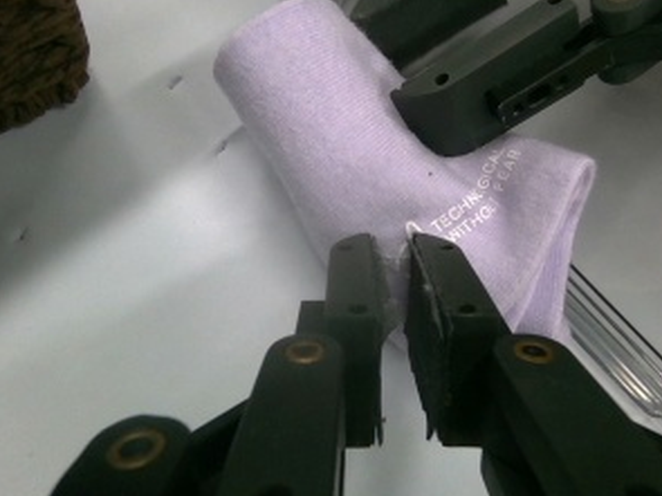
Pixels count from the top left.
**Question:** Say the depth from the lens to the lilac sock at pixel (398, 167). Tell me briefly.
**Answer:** Close to 10.5 cm.

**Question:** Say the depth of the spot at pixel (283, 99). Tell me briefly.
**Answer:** Close to 10.5 cm.

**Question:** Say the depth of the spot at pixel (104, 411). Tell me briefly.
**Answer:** Close to 10.1 cm.

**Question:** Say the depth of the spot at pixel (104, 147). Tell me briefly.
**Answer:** Close to 11.9 cm.

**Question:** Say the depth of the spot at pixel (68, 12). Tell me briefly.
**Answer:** Close to 9.8 cm.

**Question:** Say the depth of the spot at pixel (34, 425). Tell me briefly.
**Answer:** Close to 9.7 cm.

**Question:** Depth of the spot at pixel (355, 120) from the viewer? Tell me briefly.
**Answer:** The camera is 10.6 cm from the spot at pixel (355, 120).

